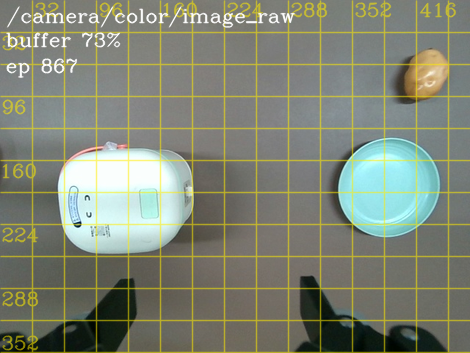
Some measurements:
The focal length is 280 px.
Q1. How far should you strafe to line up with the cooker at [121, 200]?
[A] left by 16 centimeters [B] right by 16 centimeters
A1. [A]

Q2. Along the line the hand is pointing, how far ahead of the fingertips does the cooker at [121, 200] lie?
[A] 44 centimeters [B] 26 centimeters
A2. [B]

